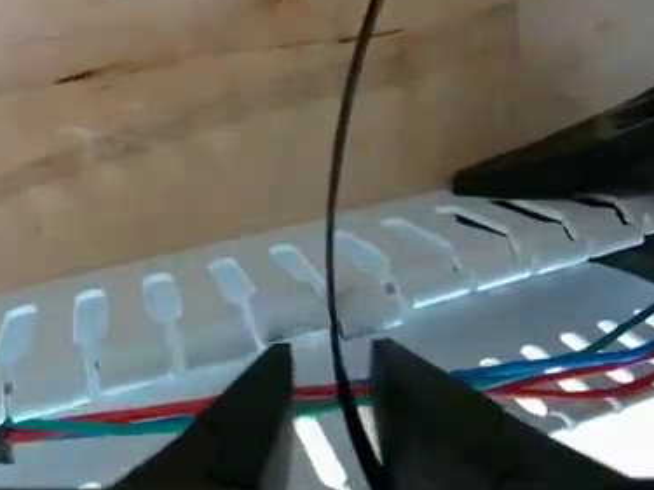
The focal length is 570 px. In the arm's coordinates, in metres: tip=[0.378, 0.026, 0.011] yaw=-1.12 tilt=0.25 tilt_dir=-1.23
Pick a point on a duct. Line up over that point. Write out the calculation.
Duct: pixel (88, 353)
Going straight down, the gripper lands at: (334, 351)
Offset right in the picture ≈ -0.048 m
Offset up in the picture ≈ 0.001 m
Picture right, in the arm's axes = (cos(yaw), sin(yaw)) = (cos(-1.12), sin(-1.12)) = (0.436, -0.900)
Picture up, in the arm's axes = (-sin(yaw), cos(yaw)) = (0.900, 0.436)
Move = offset right × picture right + offset up × picture up = -0.048 × (0.436, -0.900) + 0.001 × (0.900, 0.436) = (-0.020, 0.044) m
New position = tip + move = (0.378, 0.026) + (-0.020, 0.044) = (0.358, 0.070) m
Distance to move = √((-0.020)² + 0.044²) = 0.048 m
Lined up before moving (within 0.02 m)? 0.048 ≥ 0.02, so no
